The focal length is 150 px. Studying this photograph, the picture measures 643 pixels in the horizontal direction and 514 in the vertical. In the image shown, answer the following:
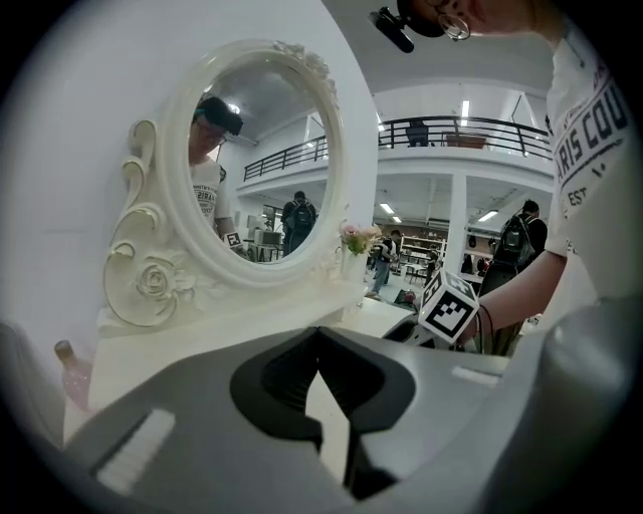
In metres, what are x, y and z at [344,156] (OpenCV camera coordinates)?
(0.094, -0.362, 0.489)

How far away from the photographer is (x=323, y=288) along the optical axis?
0.528m

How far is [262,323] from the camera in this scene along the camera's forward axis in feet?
0.907

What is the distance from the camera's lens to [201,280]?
0.227 meters

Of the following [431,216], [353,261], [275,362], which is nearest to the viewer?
[275,362]

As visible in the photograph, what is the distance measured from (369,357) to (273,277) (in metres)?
0.314

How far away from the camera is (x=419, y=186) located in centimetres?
290.6

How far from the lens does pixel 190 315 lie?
0.701ft

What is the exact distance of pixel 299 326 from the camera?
0.286 metres

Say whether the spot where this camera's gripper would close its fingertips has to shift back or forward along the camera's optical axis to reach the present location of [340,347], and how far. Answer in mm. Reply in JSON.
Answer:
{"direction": "back", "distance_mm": 31}

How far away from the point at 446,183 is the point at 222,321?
12.309ft

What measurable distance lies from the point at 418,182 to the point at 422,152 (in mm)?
686

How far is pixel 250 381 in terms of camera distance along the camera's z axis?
4.7cm

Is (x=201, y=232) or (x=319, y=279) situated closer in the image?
(x=201, y=232)

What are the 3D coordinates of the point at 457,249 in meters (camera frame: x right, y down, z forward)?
(2.229, -0.098, 1.928)

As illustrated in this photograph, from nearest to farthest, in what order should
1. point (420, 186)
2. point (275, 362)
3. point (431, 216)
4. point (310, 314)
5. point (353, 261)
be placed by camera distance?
point (275, 362)
point (310, 314)
point (353, 261)
point (420, 186)
point (431, 216)

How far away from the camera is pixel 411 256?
4.900m

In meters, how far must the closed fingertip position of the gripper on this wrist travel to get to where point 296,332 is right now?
0.027

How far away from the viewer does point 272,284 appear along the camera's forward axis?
349 millimetres

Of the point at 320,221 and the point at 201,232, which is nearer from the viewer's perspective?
the point at 201,232

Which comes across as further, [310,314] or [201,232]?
[310,314]

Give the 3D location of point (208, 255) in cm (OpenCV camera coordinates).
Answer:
(-18.5, 0.0, 22.4)

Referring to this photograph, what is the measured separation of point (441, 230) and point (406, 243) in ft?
4.384

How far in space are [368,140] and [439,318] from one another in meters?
0.955

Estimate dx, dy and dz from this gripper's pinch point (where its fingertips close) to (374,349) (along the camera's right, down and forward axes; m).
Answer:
(0.021, -0.004, -0.040)

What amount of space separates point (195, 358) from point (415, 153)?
11.140ft

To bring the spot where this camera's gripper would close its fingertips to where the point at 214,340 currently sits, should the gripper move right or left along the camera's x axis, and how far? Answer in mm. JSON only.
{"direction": "left", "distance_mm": 177}
